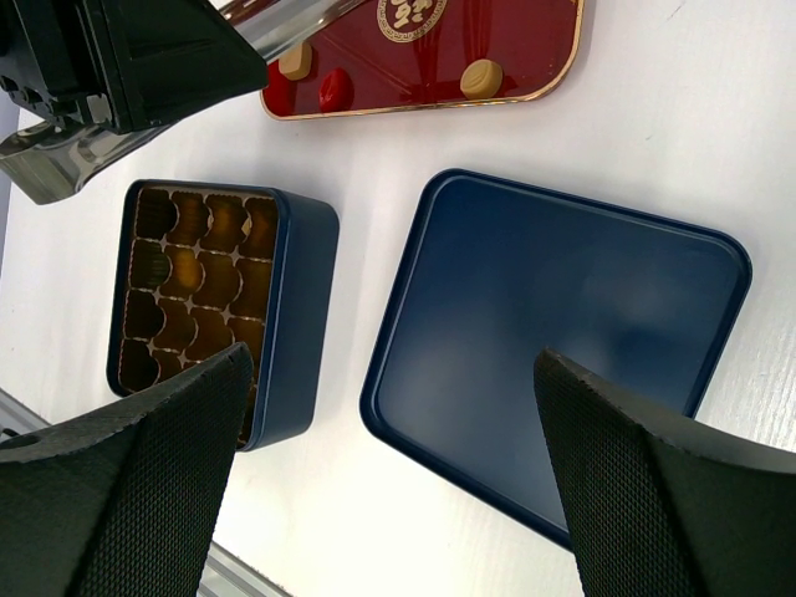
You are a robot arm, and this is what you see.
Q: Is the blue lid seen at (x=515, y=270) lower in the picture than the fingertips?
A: no
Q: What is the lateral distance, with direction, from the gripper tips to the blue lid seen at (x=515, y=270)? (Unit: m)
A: right 0.072 m
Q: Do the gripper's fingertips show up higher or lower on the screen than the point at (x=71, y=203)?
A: lower
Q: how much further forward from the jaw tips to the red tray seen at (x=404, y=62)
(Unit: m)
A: roughly 0.255 m
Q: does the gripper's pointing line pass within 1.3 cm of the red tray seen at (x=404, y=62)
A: no
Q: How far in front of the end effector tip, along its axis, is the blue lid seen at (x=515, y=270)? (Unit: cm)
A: roughly 11.9 cm
